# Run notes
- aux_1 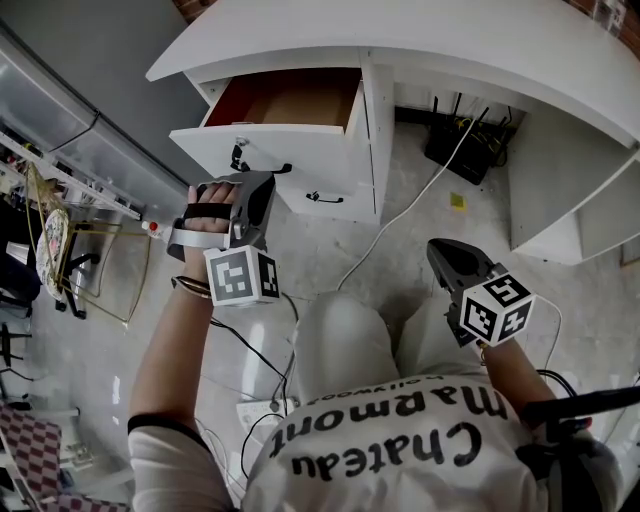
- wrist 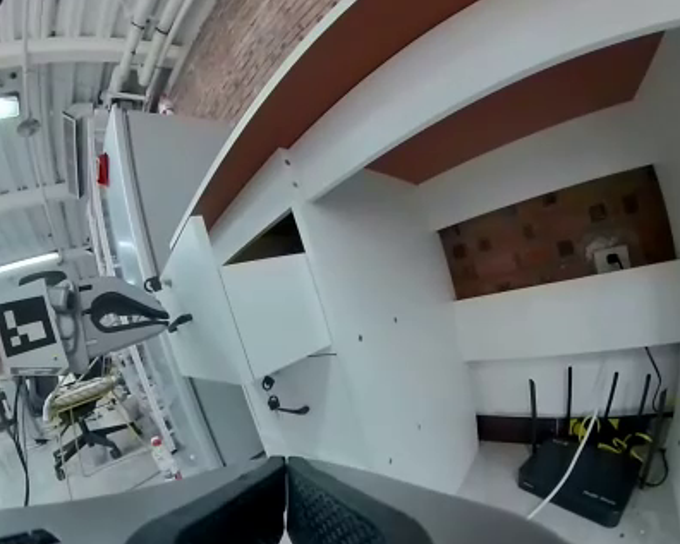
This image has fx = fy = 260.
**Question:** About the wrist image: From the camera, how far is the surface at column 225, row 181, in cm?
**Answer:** 34.3 centimetres

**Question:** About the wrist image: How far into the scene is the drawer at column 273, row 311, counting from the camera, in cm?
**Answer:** 26.8 centimetres

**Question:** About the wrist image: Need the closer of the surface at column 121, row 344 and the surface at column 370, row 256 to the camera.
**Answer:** The surface at column 121, row 344

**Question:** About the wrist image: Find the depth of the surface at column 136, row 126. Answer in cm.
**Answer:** 79.8 centimetres

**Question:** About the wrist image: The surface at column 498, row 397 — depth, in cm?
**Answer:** 60.6 centimetres

